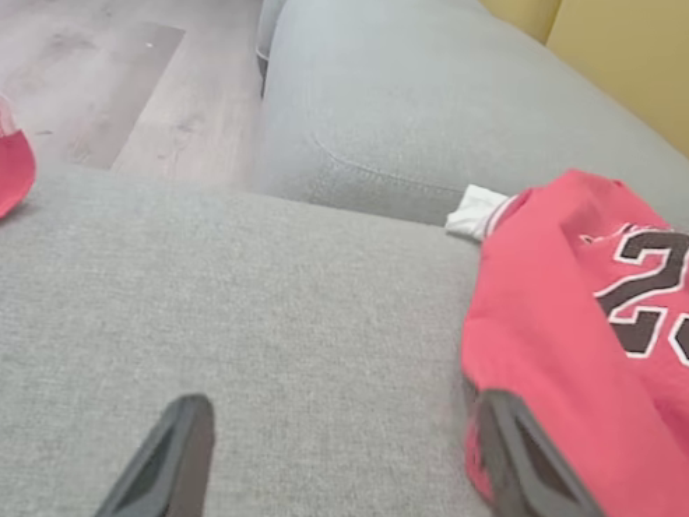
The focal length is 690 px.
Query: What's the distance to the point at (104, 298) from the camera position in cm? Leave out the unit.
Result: 29.9
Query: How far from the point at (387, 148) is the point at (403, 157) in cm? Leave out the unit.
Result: 1.8
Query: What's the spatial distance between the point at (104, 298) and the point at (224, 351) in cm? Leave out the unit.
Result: 6.2
